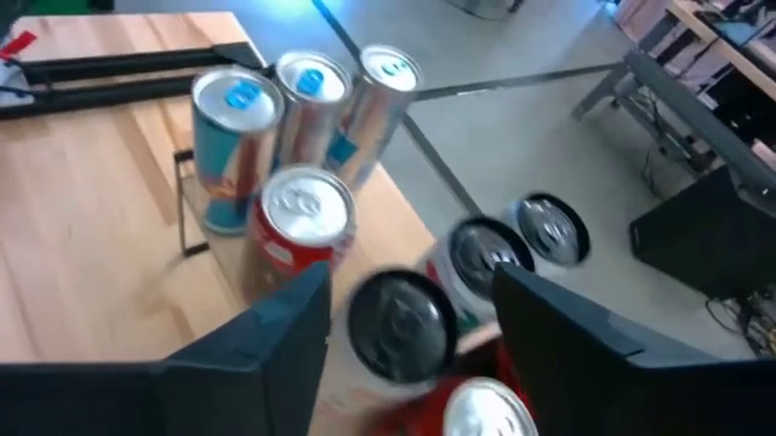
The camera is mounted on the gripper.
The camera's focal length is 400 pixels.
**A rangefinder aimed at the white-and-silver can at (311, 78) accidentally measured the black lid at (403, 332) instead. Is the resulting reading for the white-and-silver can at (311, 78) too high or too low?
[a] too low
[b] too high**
[a] too low

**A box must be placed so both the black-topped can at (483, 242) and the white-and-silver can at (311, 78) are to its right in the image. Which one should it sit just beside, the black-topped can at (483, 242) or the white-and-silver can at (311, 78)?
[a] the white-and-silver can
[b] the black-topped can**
[a] the white-and-silver can

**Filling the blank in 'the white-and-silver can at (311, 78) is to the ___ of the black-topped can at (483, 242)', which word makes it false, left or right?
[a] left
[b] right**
[b] right

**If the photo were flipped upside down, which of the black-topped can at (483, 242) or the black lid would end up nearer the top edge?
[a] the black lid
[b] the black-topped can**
[a] the black lid

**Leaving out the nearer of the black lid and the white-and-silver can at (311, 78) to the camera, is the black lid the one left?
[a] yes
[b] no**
[b] no

